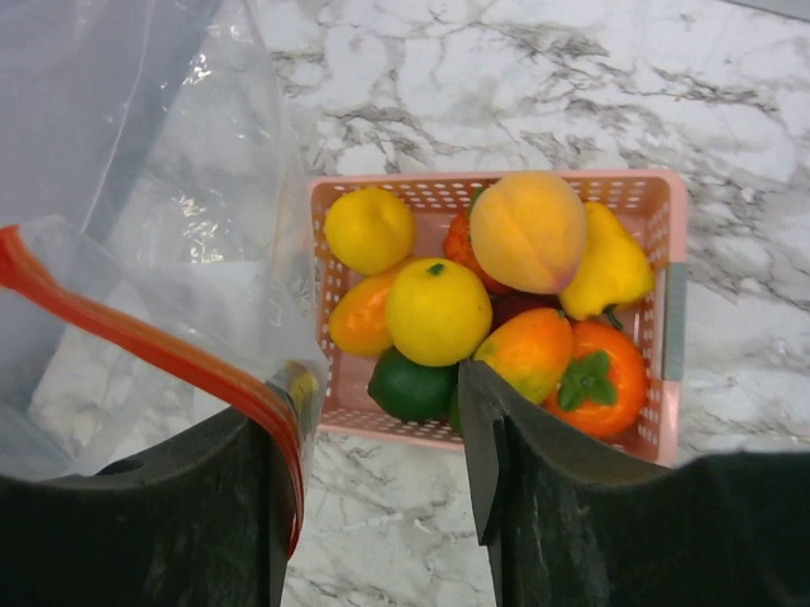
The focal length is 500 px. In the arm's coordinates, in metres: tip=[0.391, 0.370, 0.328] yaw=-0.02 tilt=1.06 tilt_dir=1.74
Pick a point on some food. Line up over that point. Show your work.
Food: pixel (437, 310)
Going straight down, the gripper lands at: (509, 375)
Gap right in the image ≈ -0.033 m
Gap up in the image ≈ 0.043 m
Image right, in the arm's axes = (cos(yaw), sin(yaw)) = (cos(-0.02), sin(-0.02)) = (1.000, -0.020)
Image up, in the arm's axes = (-sin(yaw), cos(yaw)) = (0.020, 1.000)
Move = gap right × image right + gap up × image up = -0.033 × (1.000, -0.020) + 0.043 × (0.020, 1.000) = (-0.032, 0.044) m
New position = tip + move = (0.391, 0.370) + (-0.032, 0.044) = (0.359, 0.414) m
Length of the move = √((-0.032)² + 0.044²) = 0.054 m
Lined up before the move (within 0.02 m)? 0.054 ≥ 0.02, so no
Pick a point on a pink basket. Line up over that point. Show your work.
Pink basket: pixel (430, 192)
Going straight down, the gripper lands at: (509, 375)
Gap right in the image ≈ -0.051 m
Gap up in the image ≈ 0.152 m
Image right, in the arm's axes = (cos(yaw), sin(yaw)) = (cos(-0.02), sin(-0.02)) = (1.000, -0.020)
Image up, in the arm's axes = (-sin(yaw), cos(yaw)) = (0.020, 1.000)
Move = gap right × image right + gap up × image up = -0.051 × (1.000, -0.020) + 0.152 × (0.020, 1.000) = (-0.048, 0.153) m
New position = tip + move = (0.391, 0.370) + (-0.048, 0.153) = (0.343, 0.523) m
Length of the move = √((-0.048)² + 0.153²) = 0.160 m
Lined up before the move (within 0.02 m)? 0.160 ≥ 0.02, so no
